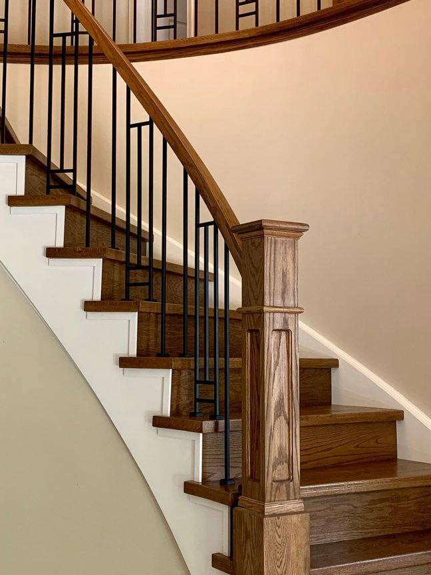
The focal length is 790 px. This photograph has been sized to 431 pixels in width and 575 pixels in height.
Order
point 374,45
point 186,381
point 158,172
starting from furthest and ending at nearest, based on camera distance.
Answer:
point 158,172, point 374,45, point 186,381

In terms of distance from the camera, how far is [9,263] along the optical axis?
299 centimetres

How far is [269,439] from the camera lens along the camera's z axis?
2190 mm

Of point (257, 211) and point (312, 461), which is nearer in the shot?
point (312, 461)

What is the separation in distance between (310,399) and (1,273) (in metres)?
1.36

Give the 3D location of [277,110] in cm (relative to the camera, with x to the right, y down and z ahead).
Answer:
(30, -84, 377)

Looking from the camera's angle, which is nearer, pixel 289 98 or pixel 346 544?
pixel 346 544

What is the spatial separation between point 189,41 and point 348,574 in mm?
2759

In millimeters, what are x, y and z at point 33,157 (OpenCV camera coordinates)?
(-722, -516, 3127)

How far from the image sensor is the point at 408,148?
3.23 meters

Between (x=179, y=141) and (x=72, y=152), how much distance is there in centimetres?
161

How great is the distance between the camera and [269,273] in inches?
87.6

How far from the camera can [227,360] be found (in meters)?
2.46

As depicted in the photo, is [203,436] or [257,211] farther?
[257,211]

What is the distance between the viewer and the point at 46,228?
3001mm

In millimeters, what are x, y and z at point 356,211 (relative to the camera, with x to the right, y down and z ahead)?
(609, -327, 3434)

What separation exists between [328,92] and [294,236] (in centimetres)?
152

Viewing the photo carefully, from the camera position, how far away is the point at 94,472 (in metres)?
2.91

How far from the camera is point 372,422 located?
3044 mm

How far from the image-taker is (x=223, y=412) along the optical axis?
277 centimetres

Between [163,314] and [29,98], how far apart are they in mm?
1718

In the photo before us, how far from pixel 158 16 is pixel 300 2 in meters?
0.78

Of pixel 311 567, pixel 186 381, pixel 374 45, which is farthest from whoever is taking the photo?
pixel 374 45
